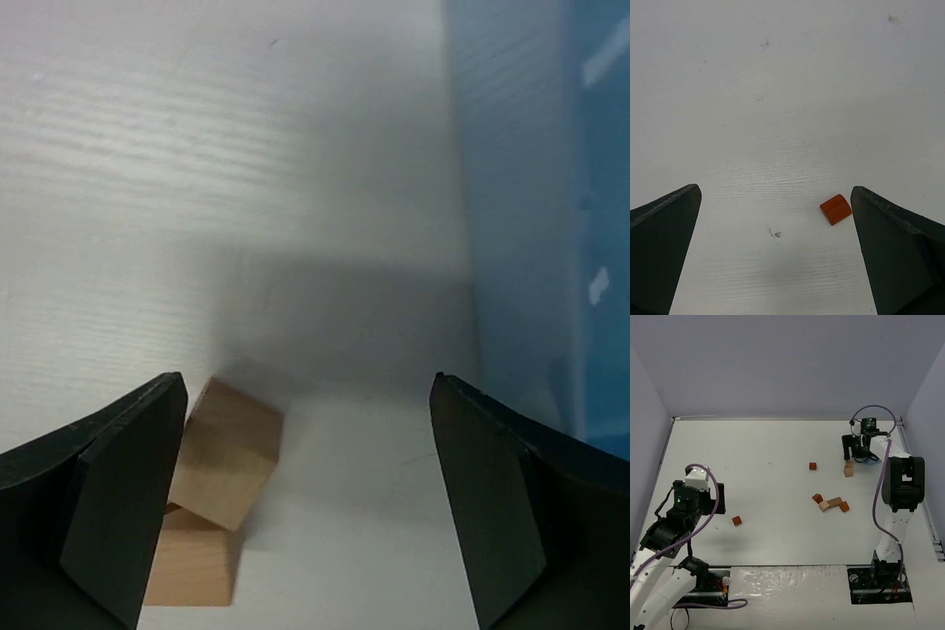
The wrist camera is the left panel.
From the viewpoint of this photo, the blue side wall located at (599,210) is 0.161 metres away.
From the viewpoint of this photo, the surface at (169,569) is 0.163 metres away.
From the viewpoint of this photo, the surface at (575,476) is 0.072 metres away.
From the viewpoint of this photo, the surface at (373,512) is 0.192 metres away.
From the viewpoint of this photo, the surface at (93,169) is 0.157 metres away.
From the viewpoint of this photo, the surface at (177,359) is 0.175 metres away.
